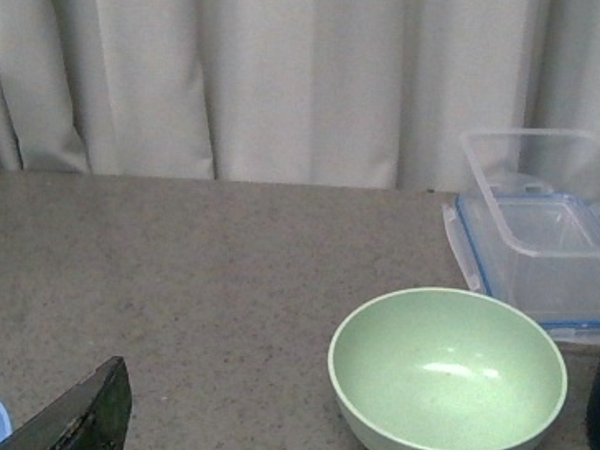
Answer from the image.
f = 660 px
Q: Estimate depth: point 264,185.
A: 707 mm
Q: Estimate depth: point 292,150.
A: 678 mm
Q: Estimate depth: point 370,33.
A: 603 mm
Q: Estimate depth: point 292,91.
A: 642 mm
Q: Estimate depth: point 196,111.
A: 670 mm
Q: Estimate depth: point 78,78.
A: 687 mm
